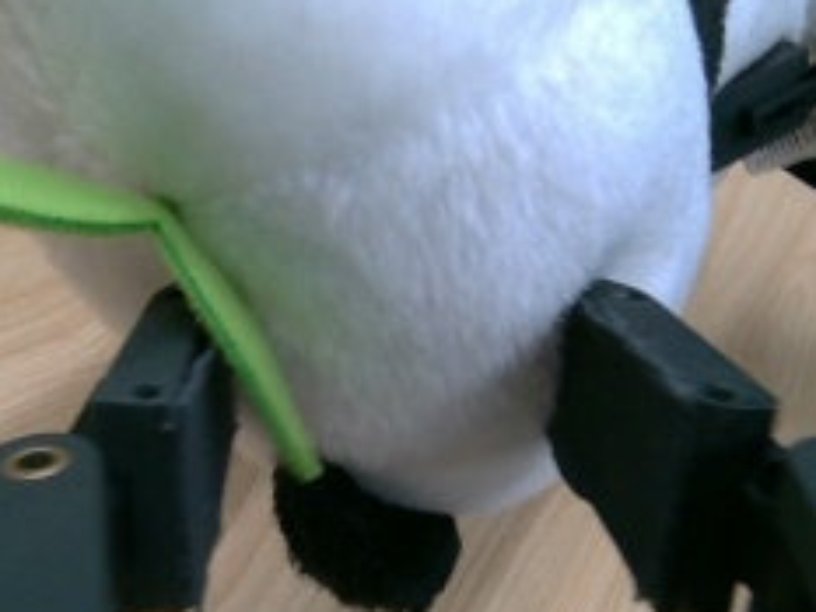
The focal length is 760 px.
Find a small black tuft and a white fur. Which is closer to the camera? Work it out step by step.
Small black tuft: pixel (372, 547), depth ~ 12.0 cm
White fur: pixel (386, 78), depth ~ 8.9 cm
Comparison: 8.9 < 12.0
Answer: white fur
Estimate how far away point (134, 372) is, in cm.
7.8
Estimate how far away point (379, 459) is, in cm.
11.5
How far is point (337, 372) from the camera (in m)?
0.107
